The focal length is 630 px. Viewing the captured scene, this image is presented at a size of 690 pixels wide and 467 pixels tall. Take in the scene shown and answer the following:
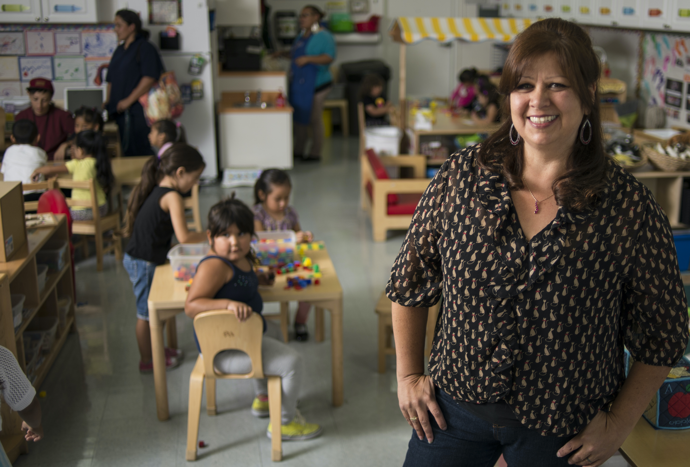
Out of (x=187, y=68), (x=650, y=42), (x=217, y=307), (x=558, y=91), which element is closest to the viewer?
(x=558, y=91)

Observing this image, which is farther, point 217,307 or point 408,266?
point 217,307

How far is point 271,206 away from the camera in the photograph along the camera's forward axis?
11.1 ft

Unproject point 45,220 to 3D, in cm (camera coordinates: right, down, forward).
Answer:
(-154, -7, 322)

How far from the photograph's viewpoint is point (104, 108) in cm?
580

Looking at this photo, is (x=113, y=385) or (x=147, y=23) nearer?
(x=113, y=385)

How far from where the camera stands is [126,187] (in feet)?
22.0

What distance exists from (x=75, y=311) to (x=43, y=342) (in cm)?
65

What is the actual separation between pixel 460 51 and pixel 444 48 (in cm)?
31

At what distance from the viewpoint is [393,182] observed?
16.4ft

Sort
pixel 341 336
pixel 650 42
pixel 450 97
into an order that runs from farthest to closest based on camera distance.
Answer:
pixel 450 97 → pixel 650 42 → pixel 341 336

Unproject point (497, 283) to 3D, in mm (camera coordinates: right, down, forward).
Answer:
(314, 104, 1292)

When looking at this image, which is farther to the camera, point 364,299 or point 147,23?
point 147,23

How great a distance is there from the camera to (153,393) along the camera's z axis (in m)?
3.02

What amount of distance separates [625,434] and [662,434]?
1.31 ft

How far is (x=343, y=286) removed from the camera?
13.9ft

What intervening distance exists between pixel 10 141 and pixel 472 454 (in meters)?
5.20

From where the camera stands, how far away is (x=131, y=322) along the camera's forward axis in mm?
3738

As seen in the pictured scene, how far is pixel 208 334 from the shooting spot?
2354 millimetres

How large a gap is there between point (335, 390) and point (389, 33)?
4425 mm

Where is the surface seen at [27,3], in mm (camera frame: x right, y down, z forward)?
(-2903, -2104, 5730)

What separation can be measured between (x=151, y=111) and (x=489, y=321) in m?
5.10

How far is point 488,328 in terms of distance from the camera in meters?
1.32
